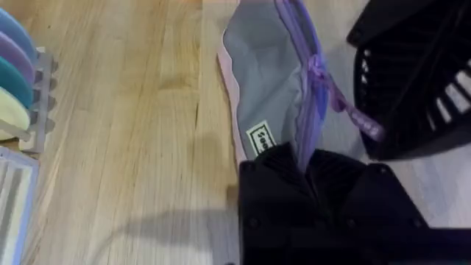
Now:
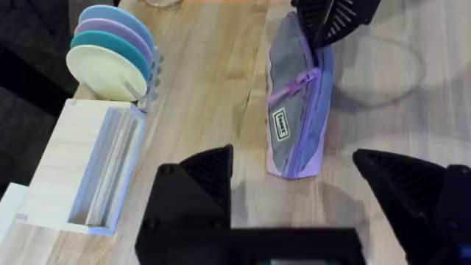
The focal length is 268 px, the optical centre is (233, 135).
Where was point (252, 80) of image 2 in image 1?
[199, 88]
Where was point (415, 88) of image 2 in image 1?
hidden
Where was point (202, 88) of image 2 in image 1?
[126, 105]
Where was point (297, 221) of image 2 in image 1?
out of view
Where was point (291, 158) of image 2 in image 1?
hidden
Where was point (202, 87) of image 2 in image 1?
[125, 103]
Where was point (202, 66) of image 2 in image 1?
[120, 72]
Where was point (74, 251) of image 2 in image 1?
out of view
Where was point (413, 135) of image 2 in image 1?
hidden
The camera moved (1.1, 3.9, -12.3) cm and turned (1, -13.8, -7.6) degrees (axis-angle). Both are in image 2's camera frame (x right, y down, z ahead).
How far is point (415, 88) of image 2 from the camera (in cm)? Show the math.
Match in image 1: hidden, so can't triangulate
Depth by eye ~ 38.7 cm
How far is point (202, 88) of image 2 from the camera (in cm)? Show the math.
Match in image 1: (126, 105)
Lens distortion: small
Corrected for the turn = (126, 105) rotated by (-1, 13.8, 7.6) degrees = (200, 103)
Parallax in y = 103 - 88 = 15 px
Pixels from centre = 103 - 135 = -32 px
Depth = (focal length * move down - pixels from centre * move ahead) / parallax = (268 * 3.9 - (-32) * (-12.3)) / 15 = (1045.2 - 393.6) / 15 = 651.6 / 15 = 43.4 cm
